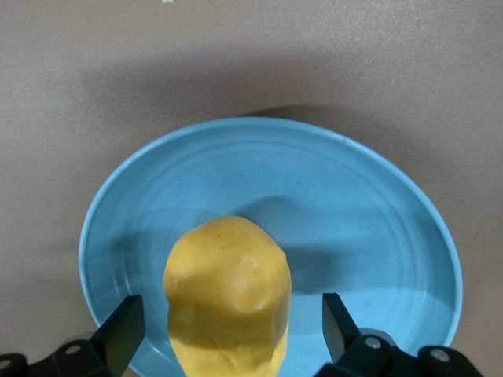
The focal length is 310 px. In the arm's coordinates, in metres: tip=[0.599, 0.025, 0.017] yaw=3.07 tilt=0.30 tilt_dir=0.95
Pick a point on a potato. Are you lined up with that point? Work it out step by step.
Potato: at (227, 298)
Spot straight below the gripper: (233, 300)
Gap right in the picture ~ 0.004 m
Gap up in the picture ~ 0.026 m
Picture right, in the arm's axes = (cos(yaw), sin(yaw)) = (cos(3.07), sin(3.07)) = (-0.997, 0.072)
Picture up, in the arm's axes = (-sin(yaw), cos(yaw)) = (-0.072, -0.997)
Move = gap right * picture right + gap up * picture up = 0.004 * (-0.997, 0.072) + 0.026 * (-0.072, -0.997) = (-0.006, -0.026) m
Target = tip + move = (0.599, 0.025) + (-0.006, -0.026) = (0.593, -0.001) m
Distance to move = sqrt((-0.006)**2 + (-0.026)**2) = 0.027 m
Lined up (within 0.02 m)? 0.027 >= 0.02, so no
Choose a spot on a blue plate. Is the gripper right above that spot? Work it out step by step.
Blue plate: at (377, 219)
Spot straight below the gripper: (233, 300)
Gap right in the picture ~ 0.071 m
Gap up in the picture ~ 0.046 m
Picture right, in the arm's axes = (cos(yaw), sin(yaw)) = (cos(3.07), sin(3.07)) = (-0.997, 0.072)
Picture up, in the arm's axes = (-sin(yaw), cos(yaw)) = (-0.072, -0.997)
Move = gap right * picture right + gap up * picture up = 0.071 * (-0.997, 0.072) + 0.046 * (-0.072, -0.997) = (-0.074, -0.041) m
Target = tip + move = (0.599, 0.025) + (-0.074, -0.041) = (0.525, -0.016) m
Distance to move = sqrt((-0.074)**2 + (-0.041)**2) = 0.085 m
Lined up (within 0.02 m)? 0.085 >= 0.02, so no
